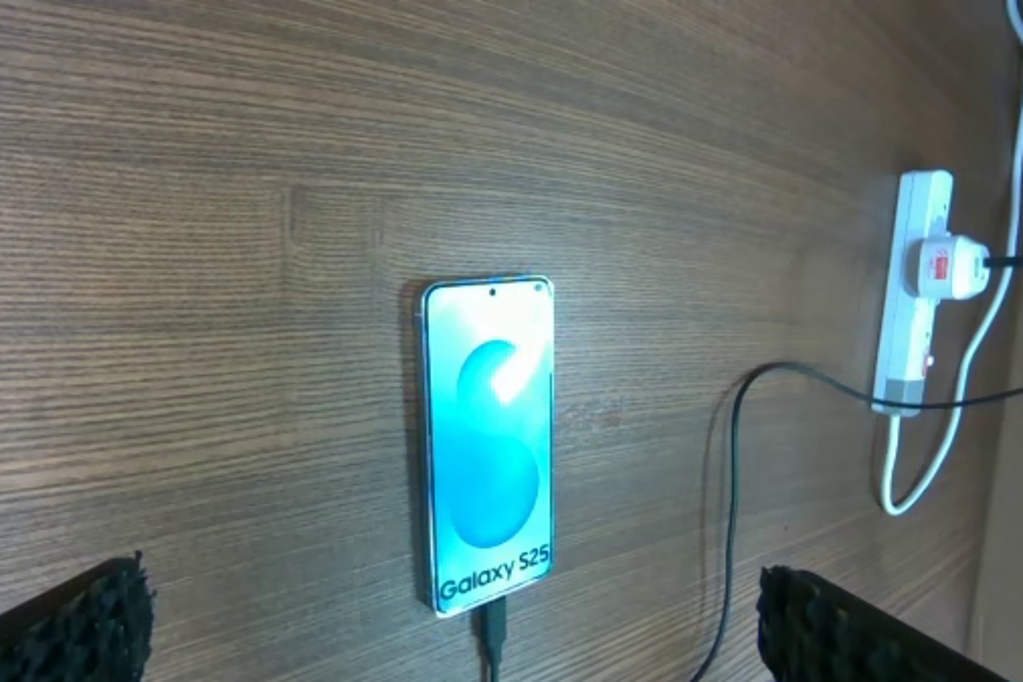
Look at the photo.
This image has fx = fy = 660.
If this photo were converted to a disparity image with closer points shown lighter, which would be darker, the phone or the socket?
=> the socket
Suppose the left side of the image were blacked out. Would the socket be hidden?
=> no
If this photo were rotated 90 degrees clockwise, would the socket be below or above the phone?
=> below
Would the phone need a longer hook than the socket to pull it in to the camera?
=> no
